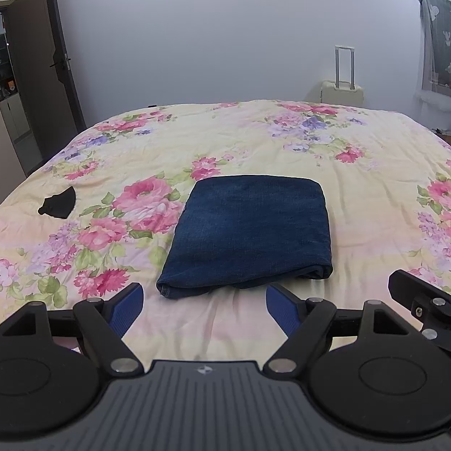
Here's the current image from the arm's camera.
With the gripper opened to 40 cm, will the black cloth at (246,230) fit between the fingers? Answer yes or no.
Yes.
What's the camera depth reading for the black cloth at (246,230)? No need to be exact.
46 cm.
